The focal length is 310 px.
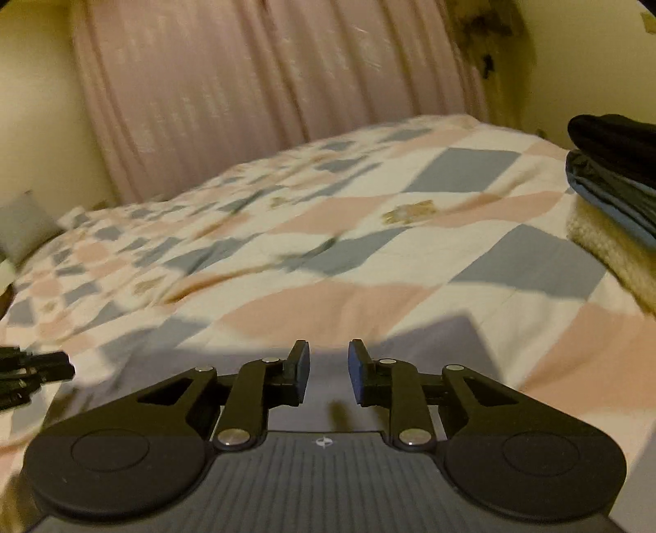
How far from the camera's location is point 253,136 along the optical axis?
174.5 cm

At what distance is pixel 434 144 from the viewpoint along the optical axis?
0.518 meters

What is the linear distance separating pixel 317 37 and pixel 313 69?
21.0 cm

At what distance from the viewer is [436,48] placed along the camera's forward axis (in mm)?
1377

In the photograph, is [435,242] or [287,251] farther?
[287,251]

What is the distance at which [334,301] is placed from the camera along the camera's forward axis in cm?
29.3

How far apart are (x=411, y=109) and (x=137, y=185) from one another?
1.978 m

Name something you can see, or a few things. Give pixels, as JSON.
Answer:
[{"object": "cream blanket", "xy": [606, 246]}, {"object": "grey pillow", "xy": [22, 224]}]

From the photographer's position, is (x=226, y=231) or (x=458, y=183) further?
(x=226, y=231)

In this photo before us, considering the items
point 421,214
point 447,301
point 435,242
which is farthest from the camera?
point 421,214

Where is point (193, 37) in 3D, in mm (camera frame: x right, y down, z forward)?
(-837, -1523, 1347)

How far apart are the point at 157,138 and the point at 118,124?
0.367 metres

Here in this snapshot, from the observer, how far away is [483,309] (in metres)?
0.218

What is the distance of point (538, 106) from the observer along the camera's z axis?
132.5cm

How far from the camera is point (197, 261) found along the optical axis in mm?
505

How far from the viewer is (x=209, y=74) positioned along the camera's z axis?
150.6cm

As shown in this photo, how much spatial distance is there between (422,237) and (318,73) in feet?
5.439

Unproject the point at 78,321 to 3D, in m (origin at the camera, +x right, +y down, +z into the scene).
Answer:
(-0.516, 0.089, 0.480)
